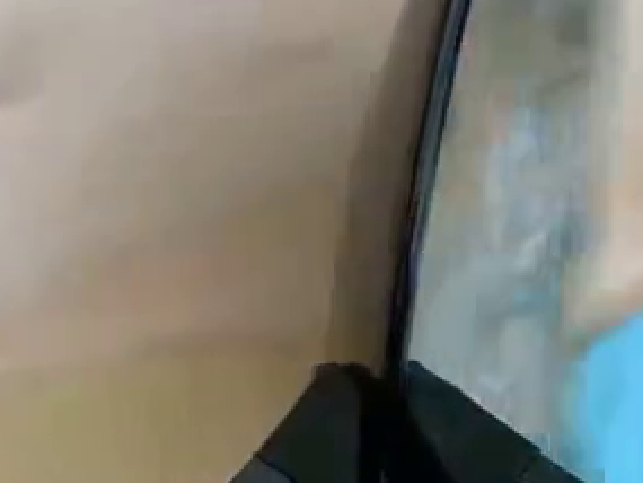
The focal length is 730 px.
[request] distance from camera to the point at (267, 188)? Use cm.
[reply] Looks like 23.9 cm.
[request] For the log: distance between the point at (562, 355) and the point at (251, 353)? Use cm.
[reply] They're about 13.9 cm apart.
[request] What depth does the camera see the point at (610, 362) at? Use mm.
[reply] It's 310 mm away.
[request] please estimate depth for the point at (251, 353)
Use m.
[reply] Around 0.233 m.
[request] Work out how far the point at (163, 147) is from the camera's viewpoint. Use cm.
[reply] It's 22.3 cm away.
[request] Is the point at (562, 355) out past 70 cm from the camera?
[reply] nope
